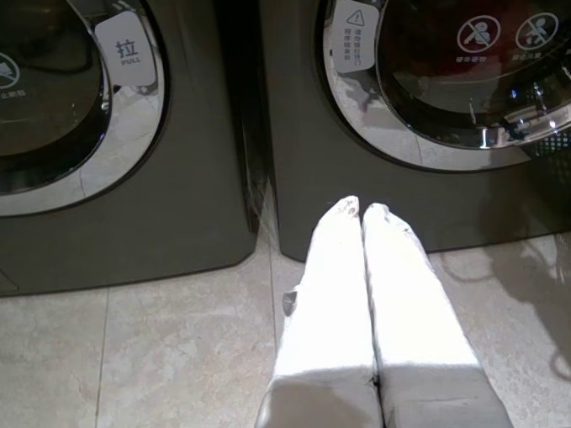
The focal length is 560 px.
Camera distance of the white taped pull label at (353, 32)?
It's 25.7 inches away.
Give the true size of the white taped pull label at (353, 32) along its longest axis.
3.5 inches.
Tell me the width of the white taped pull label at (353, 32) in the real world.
Just about 2.1 inches.
